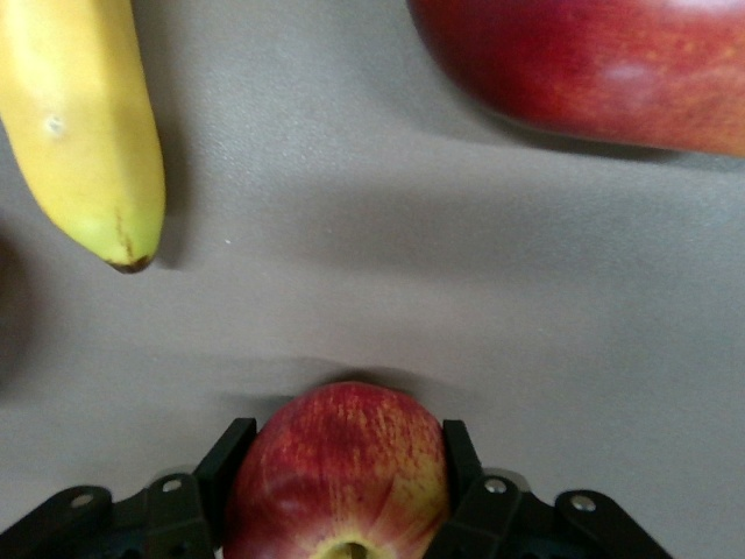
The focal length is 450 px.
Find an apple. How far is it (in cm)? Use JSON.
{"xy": [342, 476], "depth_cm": 11.5}
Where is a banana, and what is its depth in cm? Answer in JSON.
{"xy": [76, 111], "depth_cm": 11.8}
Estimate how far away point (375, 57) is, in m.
0.143
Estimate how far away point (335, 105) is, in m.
0.147
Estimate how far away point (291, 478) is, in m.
0.116
